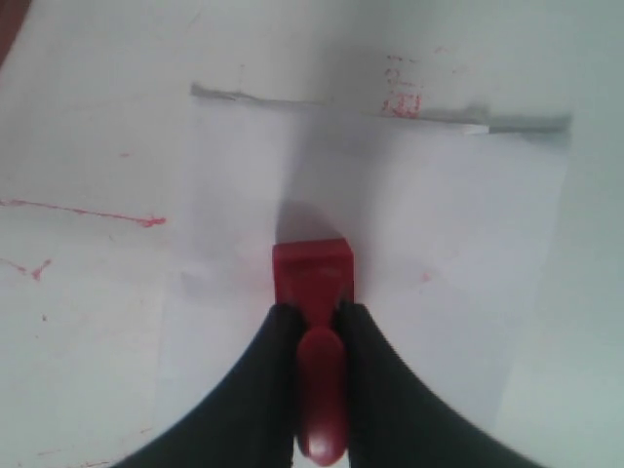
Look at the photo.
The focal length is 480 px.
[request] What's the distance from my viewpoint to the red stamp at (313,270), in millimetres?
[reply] 121 millimetres, roughly.
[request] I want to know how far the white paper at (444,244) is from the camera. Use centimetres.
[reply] 13.8 centimetres from the camera.
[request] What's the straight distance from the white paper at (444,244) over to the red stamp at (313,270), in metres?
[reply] Somewhere around 0.041 metres.
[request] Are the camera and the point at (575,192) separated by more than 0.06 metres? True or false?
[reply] True.
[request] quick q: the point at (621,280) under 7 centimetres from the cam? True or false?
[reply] False.
